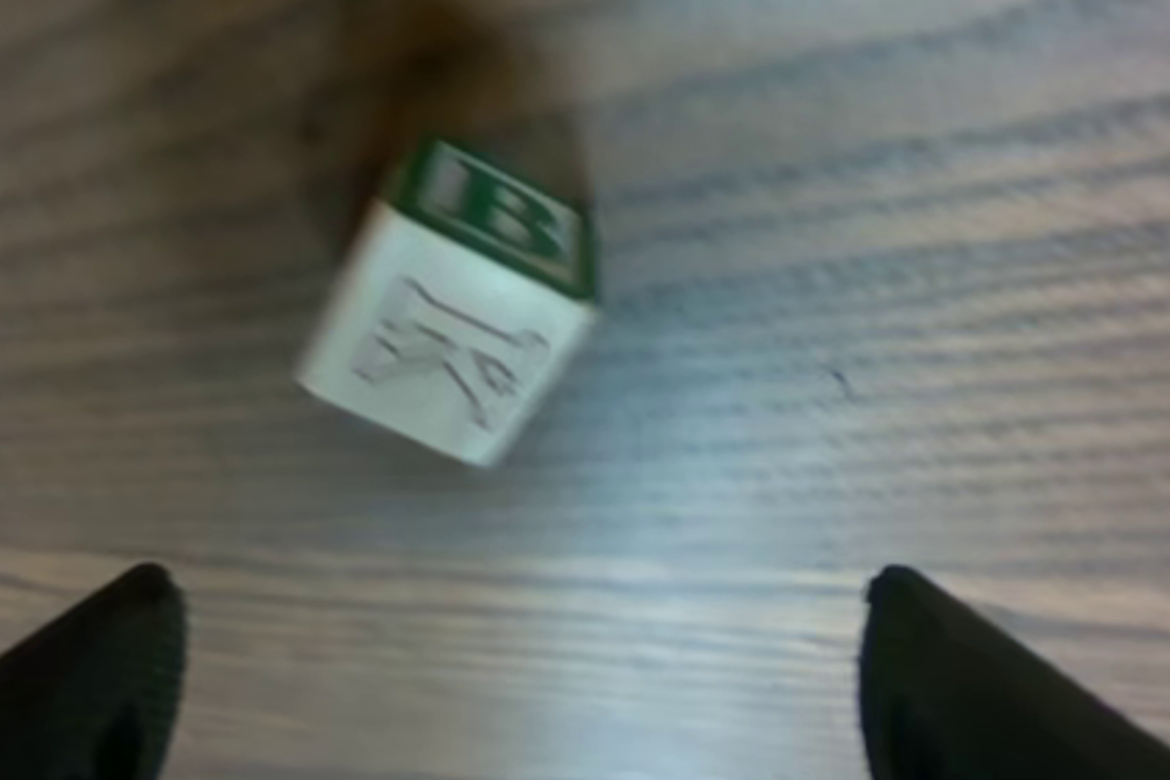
**Planning a pinch grasp: is the pale cream wooden cube narrower than the 1cm finger gap?**
no

**What's the depth of the pale cream wooden cube in this frame in centimetres?**
11cm

